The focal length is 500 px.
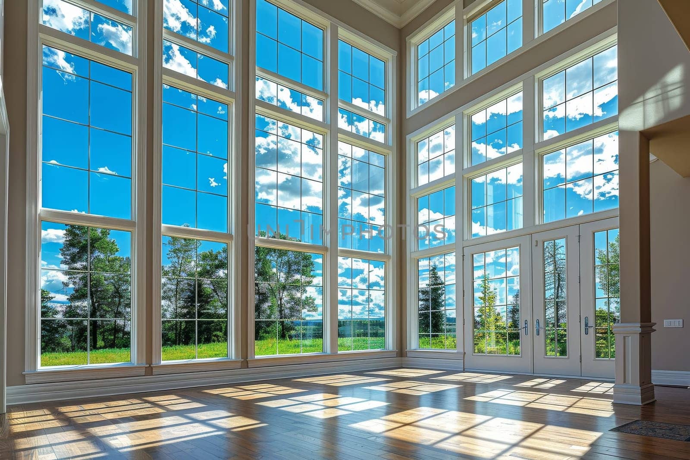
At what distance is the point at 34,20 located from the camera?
6.40 metres

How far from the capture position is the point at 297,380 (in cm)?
791

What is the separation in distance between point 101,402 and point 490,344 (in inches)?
236

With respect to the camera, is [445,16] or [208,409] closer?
[208,409]

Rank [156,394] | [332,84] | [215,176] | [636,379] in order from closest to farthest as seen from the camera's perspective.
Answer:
1. [636,379]
2. [156,394]
3. [215,176]
4. [332,84]

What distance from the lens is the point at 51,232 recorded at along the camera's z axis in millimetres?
6414

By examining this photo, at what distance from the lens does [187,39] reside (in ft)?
25.5

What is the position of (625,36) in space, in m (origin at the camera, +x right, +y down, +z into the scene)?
(3.19, -2.19, 5.71)

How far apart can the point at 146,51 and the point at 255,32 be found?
2051mm

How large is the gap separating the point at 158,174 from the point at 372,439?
5075mm

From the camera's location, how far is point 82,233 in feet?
21.8

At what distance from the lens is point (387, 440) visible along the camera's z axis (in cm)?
387

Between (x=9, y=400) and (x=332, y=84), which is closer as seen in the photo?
(x=9, y=400)

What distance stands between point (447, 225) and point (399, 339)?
2.57 metres

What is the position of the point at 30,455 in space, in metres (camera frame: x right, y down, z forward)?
(-2.26, 1.61, 3.61)

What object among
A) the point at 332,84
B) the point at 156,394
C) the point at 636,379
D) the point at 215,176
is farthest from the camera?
the point at 332,84

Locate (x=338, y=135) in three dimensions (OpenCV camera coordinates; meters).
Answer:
(-0.12, -1.84, 9.78)

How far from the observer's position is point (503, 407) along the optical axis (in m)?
5.20

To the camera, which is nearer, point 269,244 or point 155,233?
point 155,233

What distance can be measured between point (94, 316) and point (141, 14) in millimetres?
4328

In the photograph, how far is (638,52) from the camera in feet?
18.2

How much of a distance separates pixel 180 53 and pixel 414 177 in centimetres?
517

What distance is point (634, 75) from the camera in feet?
18.4
